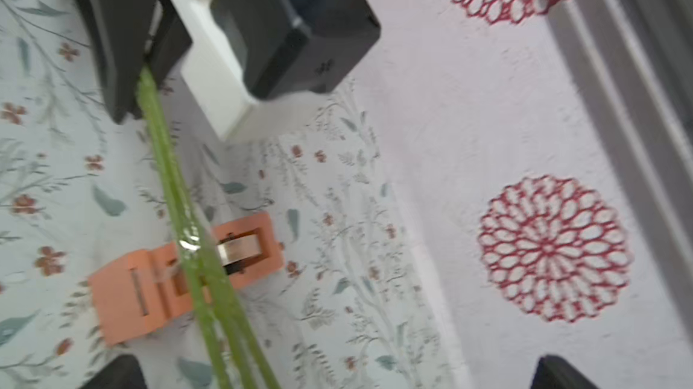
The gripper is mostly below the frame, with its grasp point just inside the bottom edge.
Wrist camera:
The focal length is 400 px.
Operator: How far to the side of the end effector does the orange dispenser at 137,287 lie?
[A] 11.7 cm right
[B] 11.7 cm left
Robot: B
Operator: How far is the orange dispenser at 137,287 beyond where the jaws currently end, along the gripper axis?
[A] 10.9 cm
[B] 3.0 cm
[C] 5.7 cm
Robot: A
